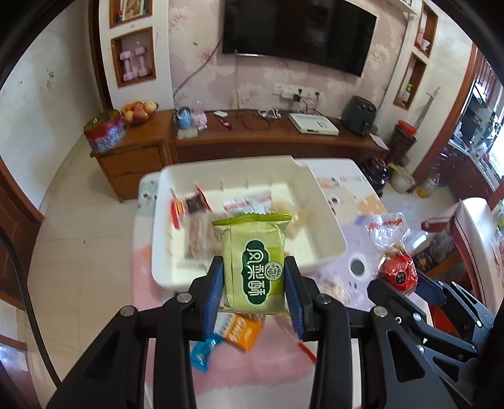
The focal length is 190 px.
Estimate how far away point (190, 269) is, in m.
0.338
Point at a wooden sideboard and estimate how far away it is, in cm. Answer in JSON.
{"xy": [252, 138], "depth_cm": 113.7}
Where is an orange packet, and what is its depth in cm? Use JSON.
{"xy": [244, 330], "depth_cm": 25.8}
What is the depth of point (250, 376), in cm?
23.7
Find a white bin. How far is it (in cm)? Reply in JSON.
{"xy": [328, 233], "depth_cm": 35.2}
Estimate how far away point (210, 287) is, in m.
0.091
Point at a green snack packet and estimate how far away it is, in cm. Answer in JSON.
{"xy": [254, 264], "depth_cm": 11.3}
